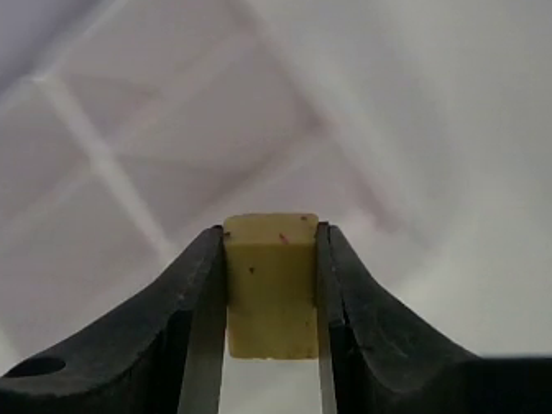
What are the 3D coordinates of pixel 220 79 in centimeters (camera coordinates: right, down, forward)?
(-2.5, -5.9, 29.6)

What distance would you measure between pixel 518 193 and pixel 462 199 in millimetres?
27

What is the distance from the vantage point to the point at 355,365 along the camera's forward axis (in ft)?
0.254

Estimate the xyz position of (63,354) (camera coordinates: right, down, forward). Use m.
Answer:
(-0.026, 0.018, 0.082)

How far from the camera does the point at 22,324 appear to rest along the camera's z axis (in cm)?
33.5

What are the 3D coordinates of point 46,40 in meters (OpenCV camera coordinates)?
(-0.190, -0.138, 0.534)

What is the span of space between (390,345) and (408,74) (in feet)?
0.976

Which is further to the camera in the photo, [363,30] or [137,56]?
[363,30]

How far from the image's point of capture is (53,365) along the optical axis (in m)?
0.076

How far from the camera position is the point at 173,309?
0.098 meters

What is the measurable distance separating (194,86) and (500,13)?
0.571 feet

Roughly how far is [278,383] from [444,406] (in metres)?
0.316

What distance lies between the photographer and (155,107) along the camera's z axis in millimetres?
293

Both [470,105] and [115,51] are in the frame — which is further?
[470,105]

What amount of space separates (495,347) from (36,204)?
226 millimetres

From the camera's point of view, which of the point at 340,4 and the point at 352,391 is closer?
the point at 352,391

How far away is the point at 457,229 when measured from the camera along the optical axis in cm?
32.3

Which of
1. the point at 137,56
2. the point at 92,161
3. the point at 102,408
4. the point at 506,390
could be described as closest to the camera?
the point at 506,390

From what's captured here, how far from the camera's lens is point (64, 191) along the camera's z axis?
1.010 ft

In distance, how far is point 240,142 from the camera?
1.112 ft

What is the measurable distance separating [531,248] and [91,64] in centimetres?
22.9

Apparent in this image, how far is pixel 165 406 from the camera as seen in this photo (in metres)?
0.082

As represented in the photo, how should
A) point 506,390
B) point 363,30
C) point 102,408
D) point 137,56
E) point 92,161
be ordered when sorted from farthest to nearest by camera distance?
point 363,30, point 137,56, point 92,161, point 102,408, point 506,390
